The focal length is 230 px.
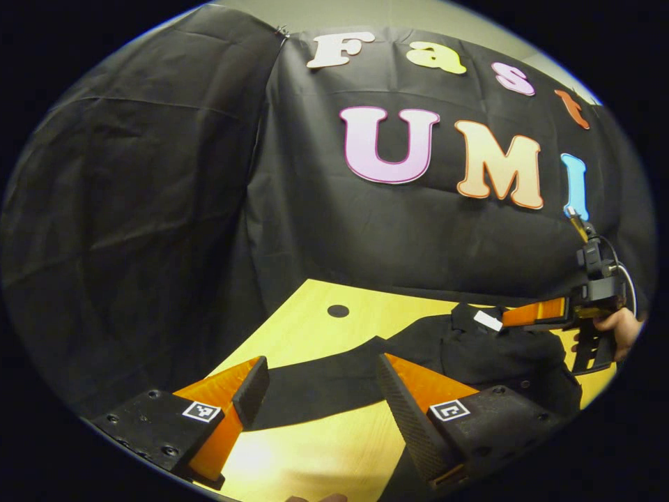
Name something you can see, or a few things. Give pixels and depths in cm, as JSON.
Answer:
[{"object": "outstretched sleeve", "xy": [325, 383], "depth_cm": 27.5}]

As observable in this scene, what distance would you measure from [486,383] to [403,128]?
75.1 centimetres

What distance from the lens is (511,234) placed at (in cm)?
54.9

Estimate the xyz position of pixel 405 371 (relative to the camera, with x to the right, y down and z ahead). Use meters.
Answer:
(0.044, 0.083, 0.111)

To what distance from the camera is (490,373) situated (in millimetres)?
244

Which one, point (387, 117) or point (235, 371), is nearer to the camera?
point (235, 371)

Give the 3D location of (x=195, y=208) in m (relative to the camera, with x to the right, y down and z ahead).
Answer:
(-0.389, -0.139, 0.521)

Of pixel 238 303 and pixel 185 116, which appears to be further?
pixel 238 303

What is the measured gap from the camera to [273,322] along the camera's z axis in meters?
0.417

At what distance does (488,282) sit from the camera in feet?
2.020

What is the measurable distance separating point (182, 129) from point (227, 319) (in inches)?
29.33

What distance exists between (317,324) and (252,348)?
0.472ft

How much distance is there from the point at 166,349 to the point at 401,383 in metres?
0.651

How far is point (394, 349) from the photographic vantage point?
1.170ft

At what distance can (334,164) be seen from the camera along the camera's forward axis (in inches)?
25.86

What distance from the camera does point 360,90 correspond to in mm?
564

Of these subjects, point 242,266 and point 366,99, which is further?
point 242,266

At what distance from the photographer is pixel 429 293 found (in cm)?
67.8
